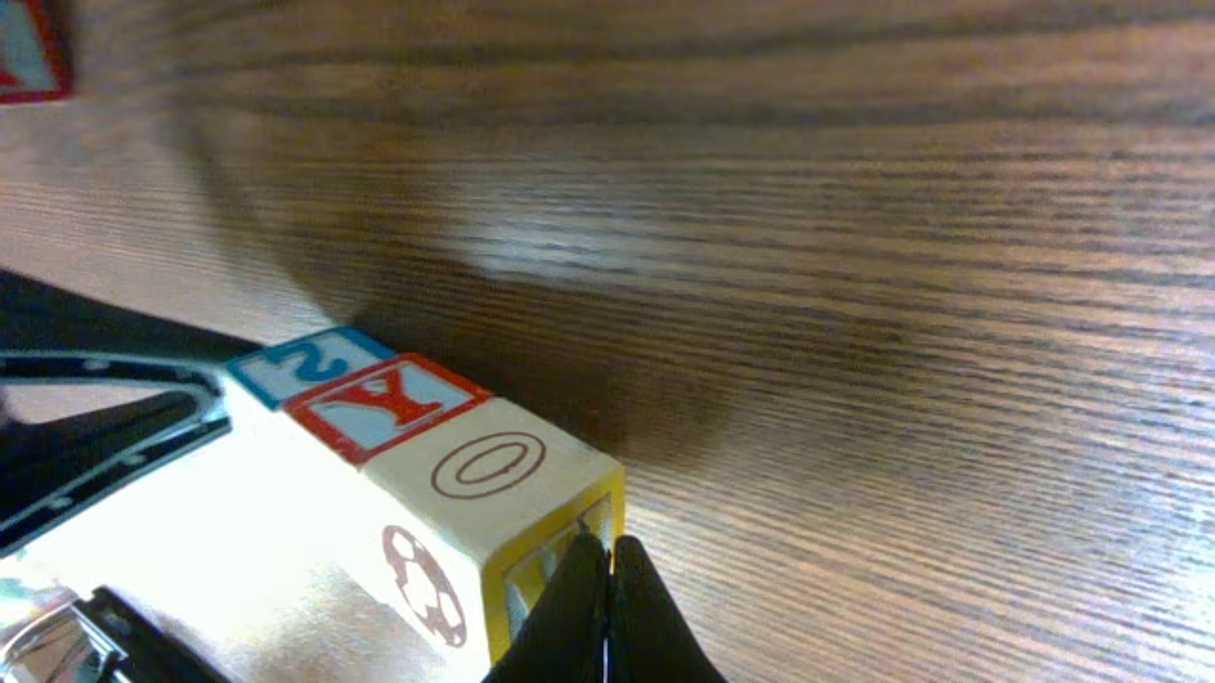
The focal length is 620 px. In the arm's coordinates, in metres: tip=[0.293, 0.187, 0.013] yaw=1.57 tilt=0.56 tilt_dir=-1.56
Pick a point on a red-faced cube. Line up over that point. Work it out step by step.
Red-faced cube: at (31, 48)
Where the gripper would land: (670, 484)
Offset right in the image ≈ -0.197 m
Offset up in the image ≈ 0.072 m
Image right, in the arm's axes = (cos(yaw), sin(yaw)) = (cos(1.57), sin(1.57)) = (0.001, 1.000)
Image up, in the arm's axes = (-sin(yaw), cos(yaw)) = (-1.000, 0.001)
Move = offset right × image right + offset up × image up = -0.197 × (0.001, 1.000) + 0.072 × (-1.000, 0.001) = (-0.072, -0.197) m
Goal = tip + move = (0.293, 0.187) + (-0.072, -0.197) = (0.221, -0.010) m
Distance to move = √((-0.072)² + (-0.197)²) = 0.210 m
Lined up before the move (within 0.02 m)? 0.210 ≥ 0.02, so no
